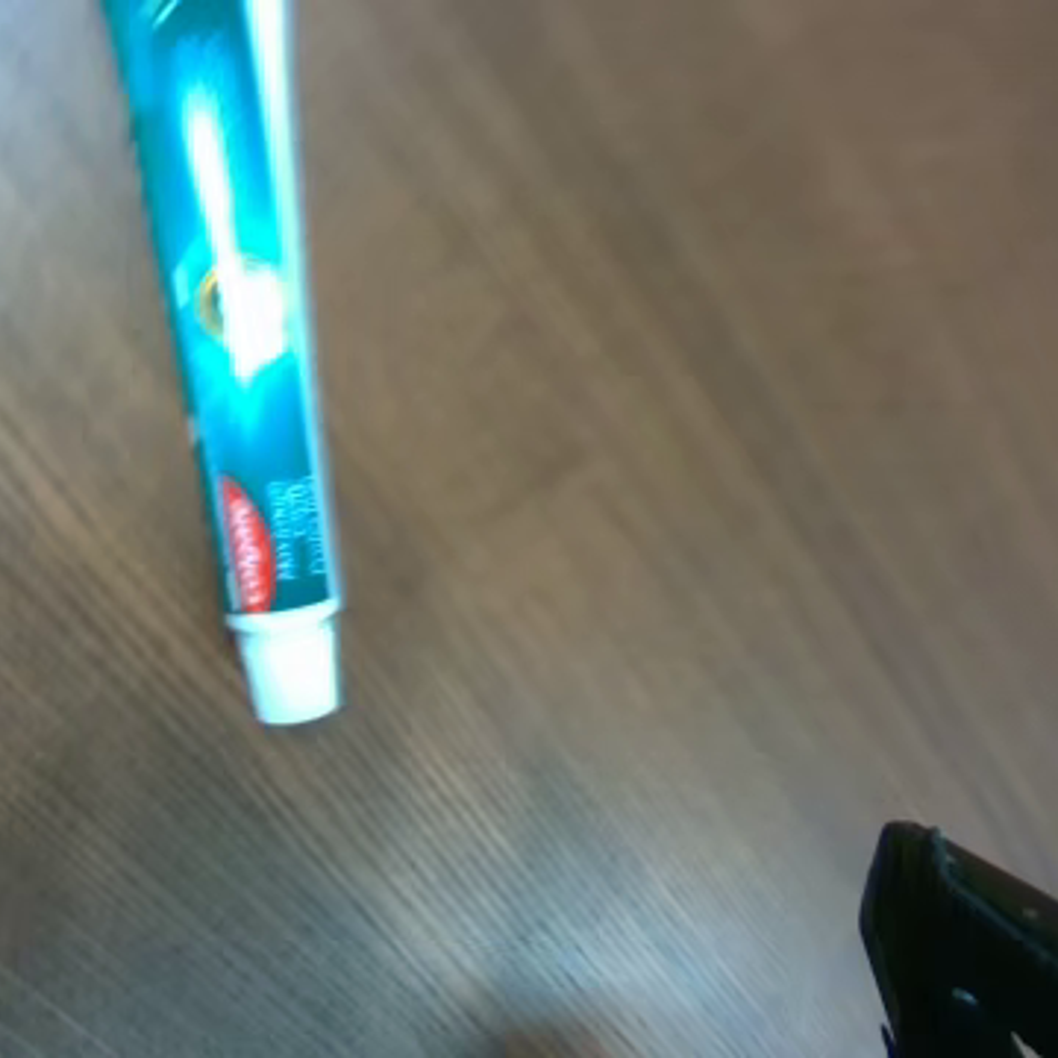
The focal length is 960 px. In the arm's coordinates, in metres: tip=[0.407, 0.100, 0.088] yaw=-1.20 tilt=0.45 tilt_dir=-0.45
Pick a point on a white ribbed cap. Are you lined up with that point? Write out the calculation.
White ribbed cap: at (289, 656)
Going straight down, the gripper lands at: (250, 648)
Offset right in the picture ≈ 0.007 m
Offset up in the picture ≈ -0.003 m
Picture right, in the arm's axes = (cos(yaw), sin(yaw)) = (cos(-1.20), sin(-1.20)) = (0.362, -0.932)
Picture up, in the arm's axes = (-sin(yaw), cos(yaw)) = (0.932, 0.362)
Move = offset right × picture right + offset up × picture up = 0.007 × (0.362, -0.932) + (-0.003) × (0.932, 0.362) = (0.000, -0.008) m
Target = tip + move = (0.407, 0.100) + (0.000, -0.008) = (0.407, 0.092) m
Length of the move = √(0.000² + (-0.008)²) = 0.008 m
Lined up (within 0.02 m)? 0.008 < 0.02, so yes
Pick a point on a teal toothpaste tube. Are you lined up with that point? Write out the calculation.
Teal toothpaste tube: at (207, 48)
Going straight down, the gripper lands at: (250, 648)
Offset right in the picture ≈ -0.005 m
Offset up in the picture ≈ 0.103 m
Picture right, in the arm's axes = (cos(yaw), sin(yaw)) = (cos(-1.20), sin(-1.20)) = (0.362, -0.932)
Picture up, in the arm's axes = (-sin(yaw), cos(yaw)) = (0.932, 0.362)
Move = offset right × picture right + offset up × picture up = -0.005 × (0.362, -0.932) + 0.103 × (0.932, 0.362) = (0.094, 0.042) m
Target = tip + move = (0.407, 0.100) + (0.094, 0.042) = (0.501, 0.142) m
Length of the move = √(0.094² + 0.042²) = 0.103 m
Lined up (within 0.02 m)? 0.103 ≥ 0.02, so no
